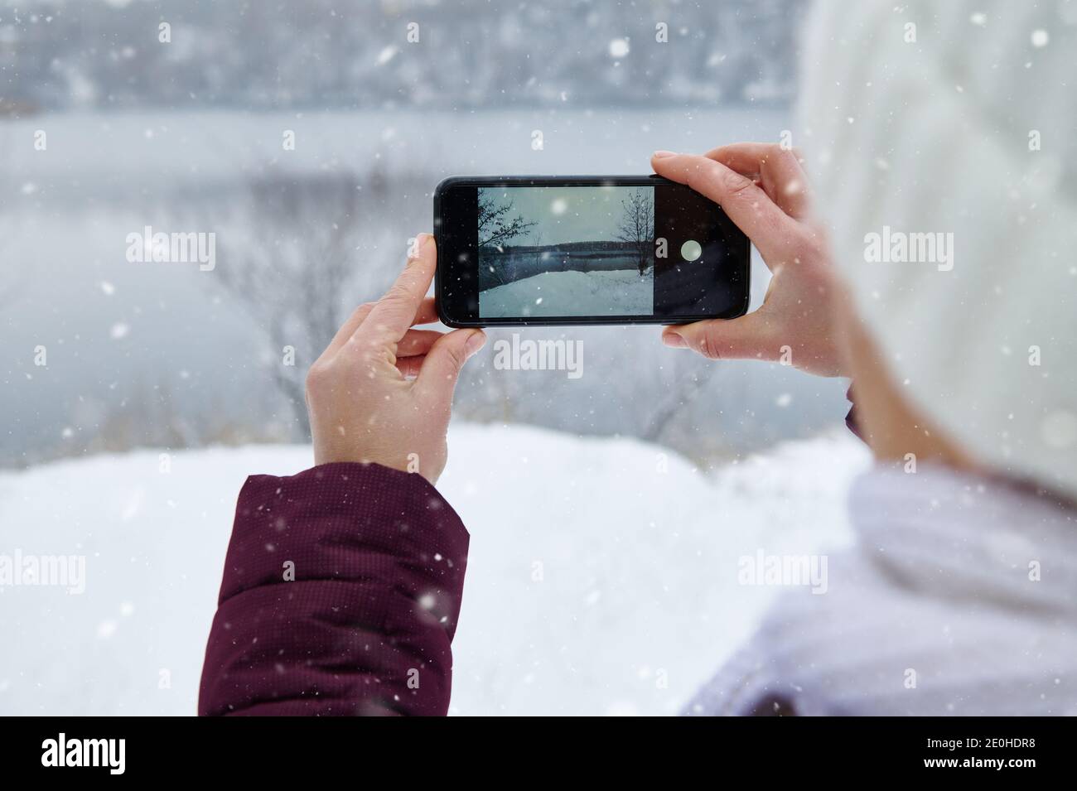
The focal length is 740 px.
Determine the additional camera distance of point (330, 499) over point (852, 218). Measure in mm. Use a full sentence.
Measured from the camera, point (330, 499) sits behind point (852, 218) by 88 mm.

From where this photo was taken, how far away is the smartphone, in mm? Use a full sentence.
The range from the camera to the smartphone is 338 mm.

distance camera point (589, 218)
Measure in mm. Use a full sentence.
The camera depth at point (589, 218) is 339 mm.

what's the real distance point (589, 218) to the smartphone near (585, 253)
Measure in mm. Use a full sentence.
As the crow flies, point (589, 218) to the smartphone near (585, 253) is 17 mm.

